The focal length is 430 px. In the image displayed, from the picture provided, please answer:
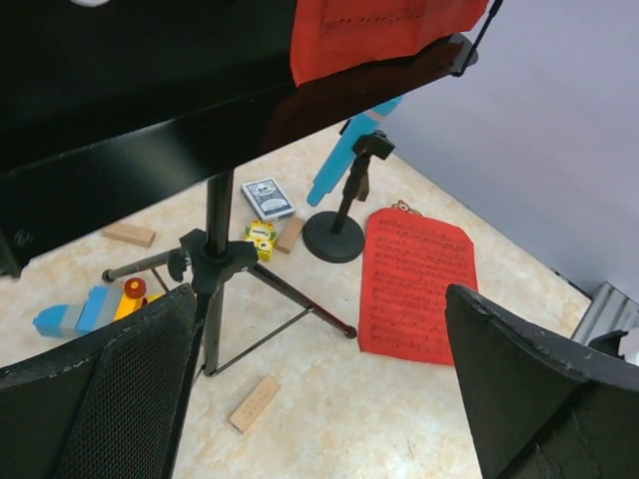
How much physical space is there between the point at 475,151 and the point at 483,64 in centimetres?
17.3

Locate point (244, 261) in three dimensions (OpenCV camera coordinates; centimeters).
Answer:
(-6.6, 2.0, 37.8)

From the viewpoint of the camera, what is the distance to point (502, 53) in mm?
780

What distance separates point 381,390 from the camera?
1.983ft

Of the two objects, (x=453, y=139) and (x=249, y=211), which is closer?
(x=249, y=211)

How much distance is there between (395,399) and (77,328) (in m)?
0.42

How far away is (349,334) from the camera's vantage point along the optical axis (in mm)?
632

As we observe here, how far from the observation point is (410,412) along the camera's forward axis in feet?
1.95

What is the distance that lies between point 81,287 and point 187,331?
55.7 cm

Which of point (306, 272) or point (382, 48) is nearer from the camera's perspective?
point (382, 48)

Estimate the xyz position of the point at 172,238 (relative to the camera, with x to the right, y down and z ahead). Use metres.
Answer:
(-0.239, -0.002, 0.698)

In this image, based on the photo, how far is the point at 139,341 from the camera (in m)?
0.10

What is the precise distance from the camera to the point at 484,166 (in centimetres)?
90.4

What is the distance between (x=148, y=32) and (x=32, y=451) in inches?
5.54

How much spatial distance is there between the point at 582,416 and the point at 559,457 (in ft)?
0.04

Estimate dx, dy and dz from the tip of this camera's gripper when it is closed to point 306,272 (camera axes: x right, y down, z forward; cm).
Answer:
(-2.3, 3.5, 55.9)

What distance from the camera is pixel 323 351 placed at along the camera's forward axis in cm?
62.4

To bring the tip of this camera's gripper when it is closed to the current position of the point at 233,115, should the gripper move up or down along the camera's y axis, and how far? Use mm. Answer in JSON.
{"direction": "up", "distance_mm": 76}

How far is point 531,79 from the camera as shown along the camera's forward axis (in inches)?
30.13

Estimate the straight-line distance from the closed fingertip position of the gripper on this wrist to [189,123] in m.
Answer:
0.10

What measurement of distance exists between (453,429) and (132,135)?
0.58 meters

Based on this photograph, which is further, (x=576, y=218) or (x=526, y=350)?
(x=576, y=218)

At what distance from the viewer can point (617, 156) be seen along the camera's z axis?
2.390ft

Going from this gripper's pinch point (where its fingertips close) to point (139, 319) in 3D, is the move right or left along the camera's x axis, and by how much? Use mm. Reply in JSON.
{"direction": "left", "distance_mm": 46}

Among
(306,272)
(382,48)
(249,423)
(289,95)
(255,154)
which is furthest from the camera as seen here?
(306,272)

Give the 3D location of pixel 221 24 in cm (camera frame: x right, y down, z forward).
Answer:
(-4.0, -8.7, 17.4)

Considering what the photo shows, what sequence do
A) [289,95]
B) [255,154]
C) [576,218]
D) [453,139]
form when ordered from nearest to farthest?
1. [255,154]
2. [289,95]
3. [576,218]
4. [453,139]
